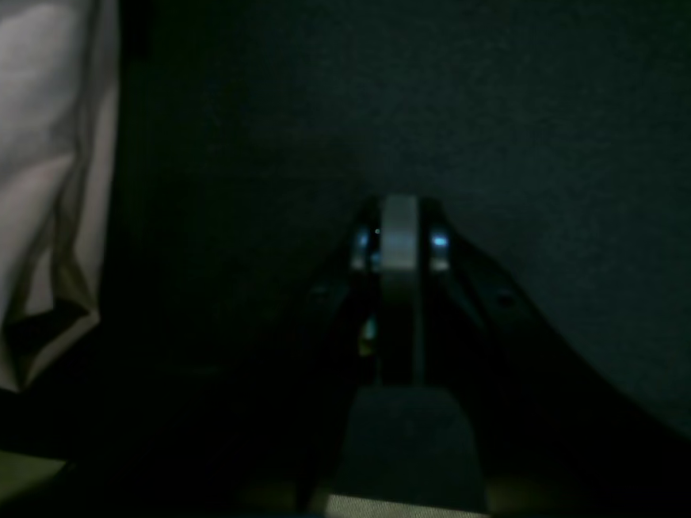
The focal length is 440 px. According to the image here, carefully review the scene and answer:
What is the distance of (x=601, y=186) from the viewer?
0.482 ft

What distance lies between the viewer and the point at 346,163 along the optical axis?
166 millimetres

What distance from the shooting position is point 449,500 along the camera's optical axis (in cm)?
17.2

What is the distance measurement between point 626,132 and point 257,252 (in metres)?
0.145

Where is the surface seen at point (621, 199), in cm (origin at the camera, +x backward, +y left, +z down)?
(-14.6, -10.1, -2.2)

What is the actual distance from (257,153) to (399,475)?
5.52 inches

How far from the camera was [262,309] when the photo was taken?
180 mm

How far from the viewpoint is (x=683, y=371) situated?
0.485 feet

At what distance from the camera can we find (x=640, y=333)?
0.491 feet

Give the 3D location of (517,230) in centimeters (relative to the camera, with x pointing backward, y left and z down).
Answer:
(-15.5, -6.4, -1.1)

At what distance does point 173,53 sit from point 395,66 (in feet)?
0.274

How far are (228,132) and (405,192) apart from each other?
0.233 feet

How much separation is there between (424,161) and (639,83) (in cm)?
8.1

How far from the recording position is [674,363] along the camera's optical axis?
0.486ft

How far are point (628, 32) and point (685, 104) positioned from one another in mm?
33

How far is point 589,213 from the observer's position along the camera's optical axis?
0.149 m

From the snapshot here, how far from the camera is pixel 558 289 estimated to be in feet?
0.508

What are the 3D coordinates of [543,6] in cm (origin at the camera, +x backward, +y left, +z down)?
(-14.5, -6.9, -8.9)
